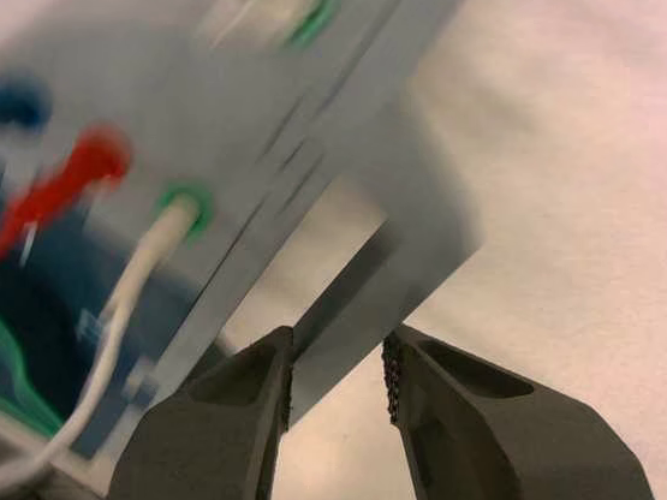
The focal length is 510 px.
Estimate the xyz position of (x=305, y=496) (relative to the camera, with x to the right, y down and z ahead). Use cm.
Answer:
(-1.8, 16.0, 33.1)

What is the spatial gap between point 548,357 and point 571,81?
12.9 centimetres

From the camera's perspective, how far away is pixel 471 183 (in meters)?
0.209

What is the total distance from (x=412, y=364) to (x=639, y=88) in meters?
0.139

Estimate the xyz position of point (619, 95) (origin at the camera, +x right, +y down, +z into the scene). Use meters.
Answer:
(0.101, -0.055, 0.184)

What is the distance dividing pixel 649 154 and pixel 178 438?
19.4cm

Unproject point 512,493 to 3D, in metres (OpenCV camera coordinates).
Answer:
(0.025, 0.034, 0.073)

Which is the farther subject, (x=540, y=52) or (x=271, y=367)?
(x=540, y=52)

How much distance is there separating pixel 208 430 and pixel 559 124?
0.562ft

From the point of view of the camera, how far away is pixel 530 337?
24.3cm

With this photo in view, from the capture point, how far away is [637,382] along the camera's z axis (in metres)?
0.247

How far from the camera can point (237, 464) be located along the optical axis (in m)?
0.070

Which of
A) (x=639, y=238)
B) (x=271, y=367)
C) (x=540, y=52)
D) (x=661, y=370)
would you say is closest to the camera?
(x=271, y=367)

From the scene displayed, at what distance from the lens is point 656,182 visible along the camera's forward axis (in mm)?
198

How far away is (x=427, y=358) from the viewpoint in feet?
0.356

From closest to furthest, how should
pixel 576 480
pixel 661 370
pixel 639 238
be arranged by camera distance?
pixel 576 480
pixel 639 238
pixel 661 370

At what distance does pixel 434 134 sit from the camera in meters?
0.201

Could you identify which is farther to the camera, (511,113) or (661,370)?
(661,370)

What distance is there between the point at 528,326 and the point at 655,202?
0.245ft

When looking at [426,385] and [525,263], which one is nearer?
[426,385]

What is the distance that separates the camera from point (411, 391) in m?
0.116

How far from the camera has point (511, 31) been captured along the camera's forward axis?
0.178m

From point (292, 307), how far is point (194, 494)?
188 millimetres
